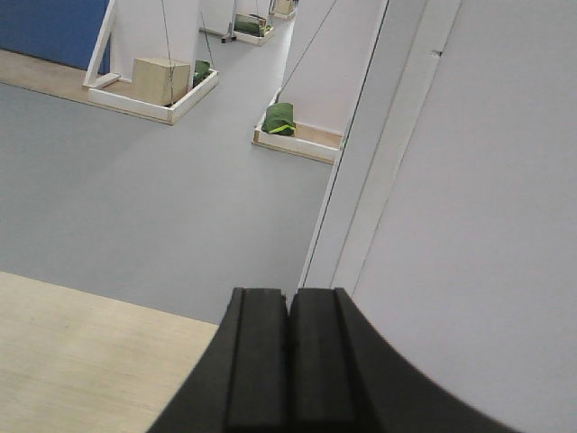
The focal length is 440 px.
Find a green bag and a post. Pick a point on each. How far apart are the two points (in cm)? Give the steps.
Green bag: at (279, 116), depth ≈ 273.2 cm
Post: at (379, 134), depth ≈ 45.6 cm
Difference in the image plane ≈ 48.3 cm
Depth difference = 273.2 − 45.6 = 227.6 cm
Total distance = √(difference in the image plane² + depth difference²) = √(48.3² + 227.6²) = 232.7 cm
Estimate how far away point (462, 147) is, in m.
0.461
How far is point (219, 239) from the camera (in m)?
1.810
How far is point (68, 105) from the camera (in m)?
2.647
